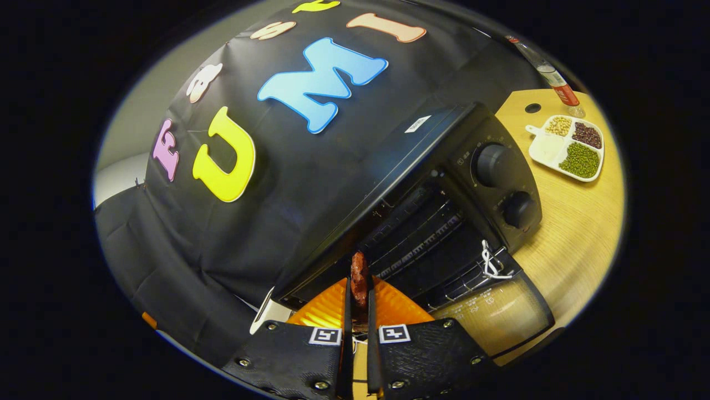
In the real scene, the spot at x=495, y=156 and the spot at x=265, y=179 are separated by 0.540 meters, point to point.
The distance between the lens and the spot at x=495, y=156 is 0.090 meters.
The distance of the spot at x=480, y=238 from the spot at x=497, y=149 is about 0.107 meters.
